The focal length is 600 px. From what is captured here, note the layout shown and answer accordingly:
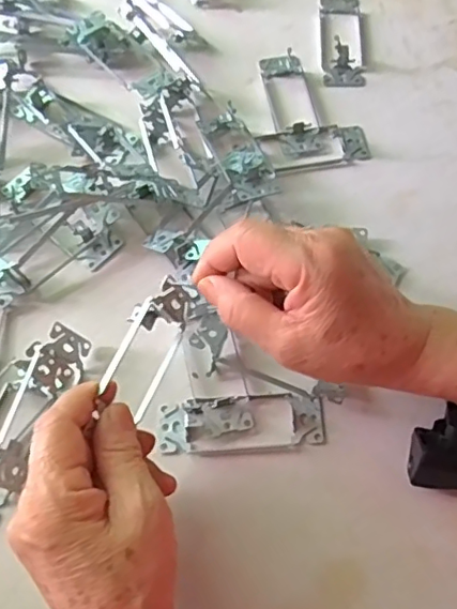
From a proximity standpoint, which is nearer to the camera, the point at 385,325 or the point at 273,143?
the point at 385,325

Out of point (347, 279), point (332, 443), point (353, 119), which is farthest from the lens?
point (353, 119)

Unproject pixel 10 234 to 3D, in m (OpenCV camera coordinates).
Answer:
(-0.158, -0.050, 0.455)

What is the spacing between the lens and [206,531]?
1.191 ft

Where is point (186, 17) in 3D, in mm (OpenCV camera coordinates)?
(-35, -253, 546)

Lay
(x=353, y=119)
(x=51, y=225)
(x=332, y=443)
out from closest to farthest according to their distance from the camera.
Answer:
(x=332, y=443), (x=51, y=225), (x=353, y=119)

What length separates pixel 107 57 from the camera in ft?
1.735

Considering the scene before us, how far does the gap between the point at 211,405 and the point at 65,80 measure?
32.1 centimetres

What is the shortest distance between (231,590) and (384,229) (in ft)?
0.887

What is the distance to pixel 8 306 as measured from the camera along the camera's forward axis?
0.437 meters

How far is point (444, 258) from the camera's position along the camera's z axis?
43.4 cm

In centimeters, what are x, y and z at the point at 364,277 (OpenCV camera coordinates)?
(7.2, -1.4, 31.1)

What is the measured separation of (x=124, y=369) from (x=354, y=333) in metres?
0.178

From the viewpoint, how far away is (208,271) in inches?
13.46

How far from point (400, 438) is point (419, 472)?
3.1 centimetres

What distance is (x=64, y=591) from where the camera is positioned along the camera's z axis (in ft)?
0.914

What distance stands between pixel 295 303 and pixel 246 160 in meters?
0.177

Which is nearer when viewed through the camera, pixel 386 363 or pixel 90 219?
pixel 386 363

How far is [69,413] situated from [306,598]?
0.582 ft

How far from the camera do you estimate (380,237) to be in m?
0.442

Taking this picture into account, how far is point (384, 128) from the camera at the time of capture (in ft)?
1.602

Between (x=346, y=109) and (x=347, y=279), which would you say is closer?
(x=347, y=279)

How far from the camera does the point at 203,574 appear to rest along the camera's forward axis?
0.353 metres
